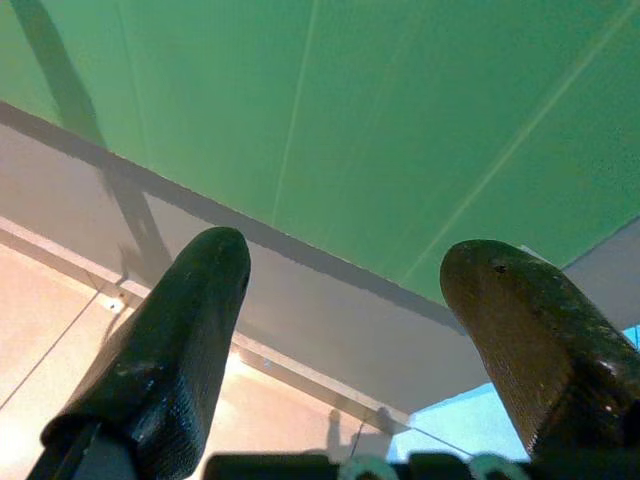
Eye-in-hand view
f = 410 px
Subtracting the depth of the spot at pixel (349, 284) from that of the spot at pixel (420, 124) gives -161 mm.
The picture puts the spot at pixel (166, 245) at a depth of 465 mm.
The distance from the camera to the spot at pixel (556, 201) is 204 mm.
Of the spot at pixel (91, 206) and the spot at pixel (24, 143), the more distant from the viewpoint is the spot at pixel (91, 206).
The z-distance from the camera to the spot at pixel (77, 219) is 530 mm.
